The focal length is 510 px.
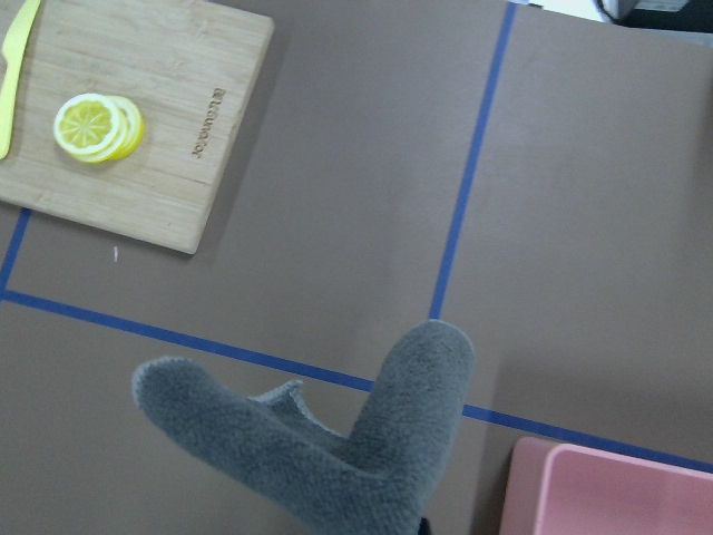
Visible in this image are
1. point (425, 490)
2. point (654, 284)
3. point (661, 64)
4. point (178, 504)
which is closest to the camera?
point (425, 490)

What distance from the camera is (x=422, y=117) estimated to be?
49.7 cm

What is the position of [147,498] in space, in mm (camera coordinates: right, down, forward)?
(-180, 200, 441)

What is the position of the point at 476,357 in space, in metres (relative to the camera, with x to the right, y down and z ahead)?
(0.106, 0.082, 0.461)

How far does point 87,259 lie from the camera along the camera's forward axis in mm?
475

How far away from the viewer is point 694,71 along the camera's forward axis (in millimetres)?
505

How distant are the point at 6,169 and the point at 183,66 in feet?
0.620

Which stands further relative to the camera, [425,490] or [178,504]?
[178,504]

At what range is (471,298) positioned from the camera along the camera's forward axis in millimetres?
470

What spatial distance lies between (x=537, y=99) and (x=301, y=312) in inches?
12.04

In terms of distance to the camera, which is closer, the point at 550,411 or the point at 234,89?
the point at 550,411

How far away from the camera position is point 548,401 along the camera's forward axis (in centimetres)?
45.5

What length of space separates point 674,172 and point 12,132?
0.624 meters

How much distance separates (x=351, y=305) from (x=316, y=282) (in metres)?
0.038

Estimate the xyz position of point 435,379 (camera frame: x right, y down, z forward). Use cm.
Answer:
(2.7, 4.0, 18.0)

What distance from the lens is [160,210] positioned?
46.8cm

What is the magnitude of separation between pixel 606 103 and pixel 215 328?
1.408 ft

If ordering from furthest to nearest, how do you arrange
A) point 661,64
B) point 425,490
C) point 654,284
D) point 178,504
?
point 661,64, point 654,284, point 178,504, point 425,490

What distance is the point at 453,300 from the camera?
1.540 feet

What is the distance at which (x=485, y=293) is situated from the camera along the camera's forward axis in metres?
0.470

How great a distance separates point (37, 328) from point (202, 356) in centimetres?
15.3

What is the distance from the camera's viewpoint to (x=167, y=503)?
17.35 inches

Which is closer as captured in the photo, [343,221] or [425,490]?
[425,490]
